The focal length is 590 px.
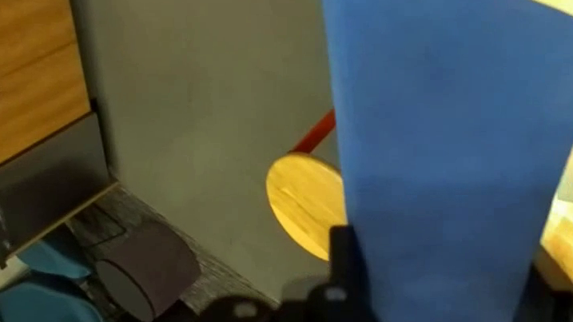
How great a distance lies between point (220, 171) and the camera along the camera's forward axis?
313.3cm

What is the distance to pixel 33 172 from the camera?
338.8cm

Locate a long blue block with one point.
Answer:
(463,145)

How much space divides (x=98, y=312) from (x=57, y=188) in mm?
1352

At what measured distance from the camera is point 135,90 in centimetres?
323.1

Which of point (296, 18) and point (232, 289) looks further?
point (232, 289)

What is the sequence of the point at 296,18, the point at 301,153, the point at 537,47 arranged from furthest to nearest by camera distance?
the point at 296,18 → the point at 301,153 → the point at 537,47

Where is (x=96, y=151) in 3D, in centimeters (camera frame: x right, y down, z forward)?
(-117.2, -5.3, 374.4)

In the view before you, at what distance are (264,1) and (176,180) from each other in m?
1.54

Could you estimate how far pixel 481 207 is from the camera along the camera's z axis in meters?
0.14

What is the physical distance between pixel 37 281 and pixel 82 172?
1.23 meters

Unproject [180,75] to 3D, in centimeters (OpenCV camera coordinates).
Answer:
(-50.2, -40.5, 288.1)

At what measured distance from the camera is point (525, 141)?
0.14 metres

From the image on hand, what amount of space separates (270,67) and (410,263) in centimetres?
232.1

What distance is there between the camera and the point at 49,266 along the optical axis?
13.817 feet

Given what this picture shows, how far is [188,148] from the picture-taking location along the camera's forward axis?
3212mm

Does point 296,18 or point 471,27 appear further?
point 296,18

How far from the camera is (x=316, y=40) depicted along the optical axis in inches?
85.86
